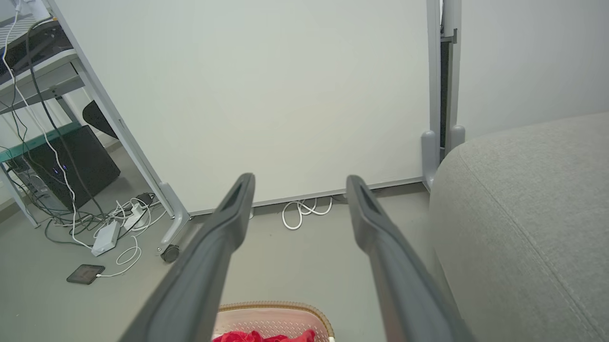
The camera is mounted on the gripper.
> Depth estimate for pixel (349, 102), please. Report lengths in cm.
Approx. 66.4 centimetres.
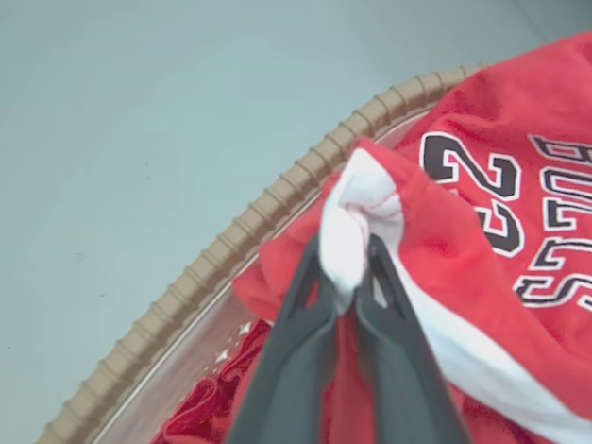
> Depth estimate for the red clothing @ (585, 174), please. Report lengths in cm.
Approx. 11.4 centimetres.
